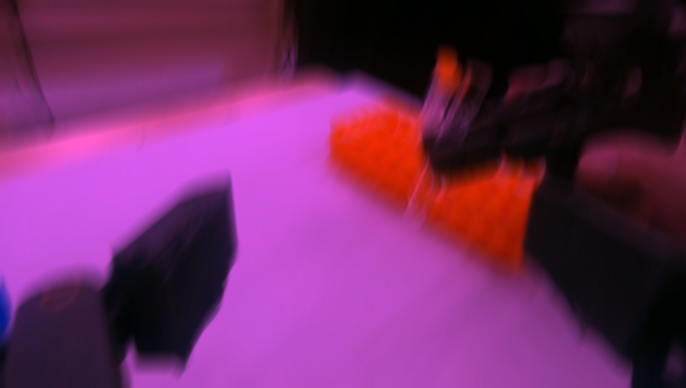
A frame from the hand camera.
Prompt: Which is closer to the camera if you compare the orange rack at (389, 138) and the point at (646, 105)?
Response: point at (646, 105)

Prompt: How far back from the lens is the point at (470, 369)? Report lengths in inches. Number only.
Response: 9.5

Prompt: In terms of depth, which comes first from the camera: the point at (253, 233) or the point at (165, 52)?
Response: point at (253, 233)

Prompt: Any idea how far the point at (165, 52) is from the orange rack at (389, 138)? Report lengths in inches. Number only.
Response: 57.1

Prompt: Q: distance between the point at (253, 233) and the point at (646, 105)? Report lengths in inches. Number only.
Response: 11.1

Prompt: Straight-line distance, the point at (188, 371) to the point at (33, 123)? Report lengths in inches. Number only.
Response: 60.5

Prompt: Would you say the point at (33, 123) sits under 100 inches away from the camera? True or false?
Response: true

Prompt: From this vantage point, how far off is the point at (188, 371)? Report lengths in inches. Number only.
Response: 8.4

